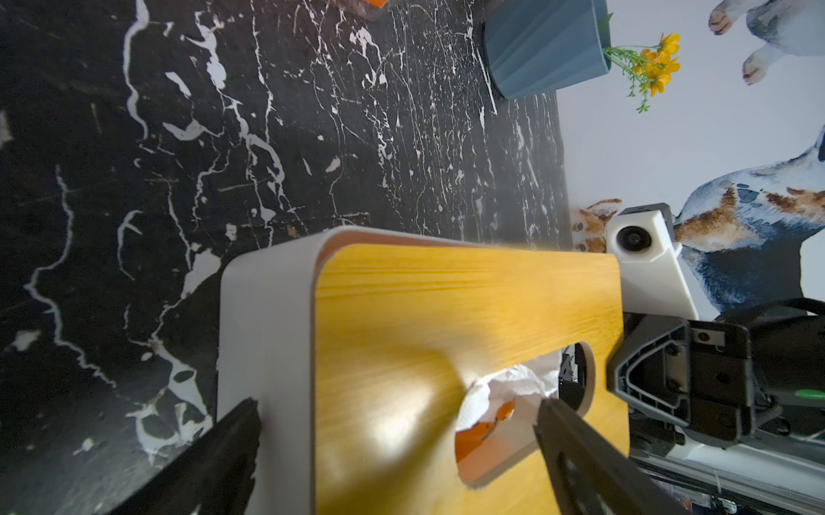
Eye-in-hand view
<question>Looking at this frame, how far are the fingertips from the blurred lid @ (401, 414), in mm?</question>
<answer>13</answer>
